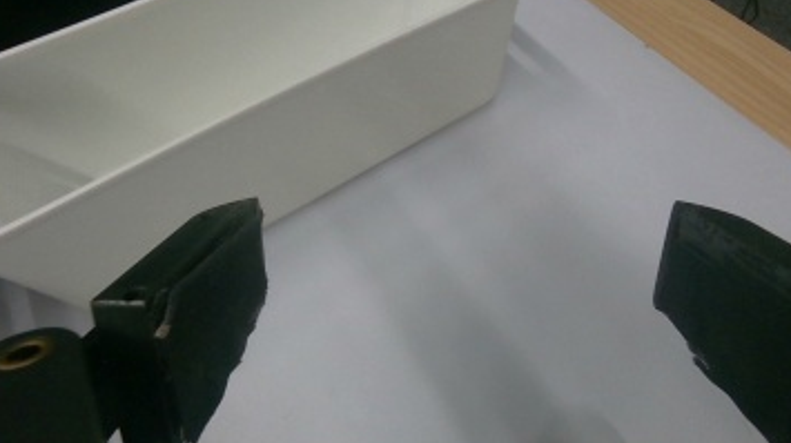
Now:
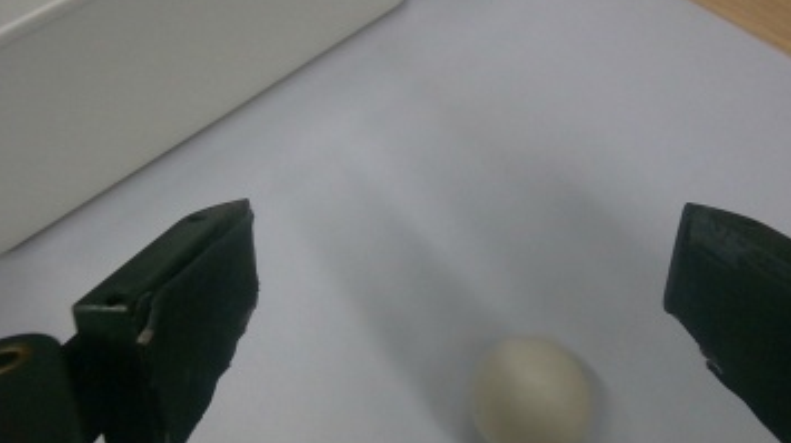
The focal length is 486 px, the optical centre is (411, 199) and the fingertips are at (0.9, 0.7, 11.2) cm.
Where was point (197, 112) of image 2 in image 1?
[306, 192]
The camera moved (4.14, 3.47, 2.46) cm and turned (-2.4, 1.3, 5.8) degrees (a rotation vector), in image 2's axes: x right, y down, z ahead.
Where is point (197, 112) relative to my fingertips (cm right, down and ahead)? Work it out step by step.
Same point in image 1: (306, 192)
Lens distortion: small
With the camera's turn undone = (306, 192) rotated by (2.4, -1.3, -5.8) degrees = (293, 183)
Shift in x = 293 - 197 = 96 px
Pixels from centre = 293 - 411 = -118 px
Depth = (focal length · move right - pixels from centre · move ahead) / shift = (486 · 4.14 - (-118) · 2.46) / 96 = (2012.04 - (-290.28)) / 96 = 2302.32 / 96 = 24.0 cm
Right of the camera = (x - centre x) · depth / focal length = (197 - 411) · 24.0 / 486 = -10.6 cm
Down from the camera = (y - centre y) · depth / focal length = (112 - 199) · 24.0 / 486 = -4.3 cm
Offset = (right, down, depth) - fingertips = (-10.6, -4.3, 24.0) - (0.9, 0.7, 11.2) = (-11.5, -5.0, 12.8) cm
Between the fingers? no
